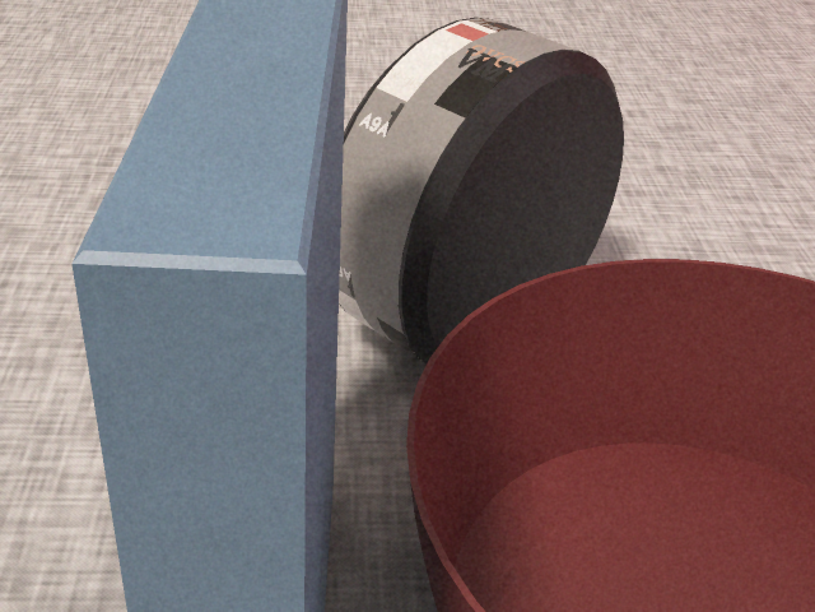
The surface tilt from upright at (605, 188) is 0 deg.
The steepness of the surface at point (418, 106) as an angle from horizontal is 38 deg.
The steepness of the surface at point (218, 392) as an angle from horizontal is 90 deg.
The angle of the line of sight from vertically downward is 54 deg.
